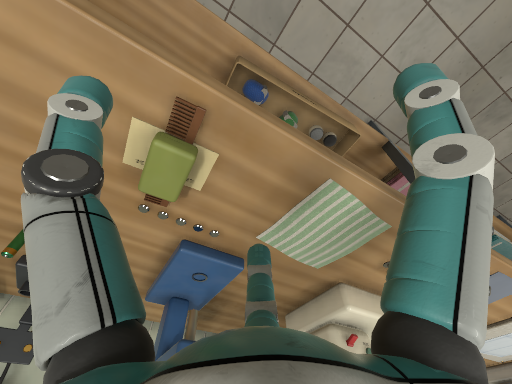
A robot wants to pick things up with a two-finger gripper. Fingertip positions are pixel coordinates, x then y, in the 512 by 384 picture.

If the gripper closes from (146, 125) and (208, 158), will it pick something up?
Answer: Yes

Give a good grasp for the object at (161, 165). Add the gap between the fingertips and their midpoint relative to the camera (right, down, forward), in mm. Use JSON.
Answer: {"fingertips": [[144, 136], [204, 162]], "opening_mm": 70, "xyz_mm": [-93, -48, 275]}

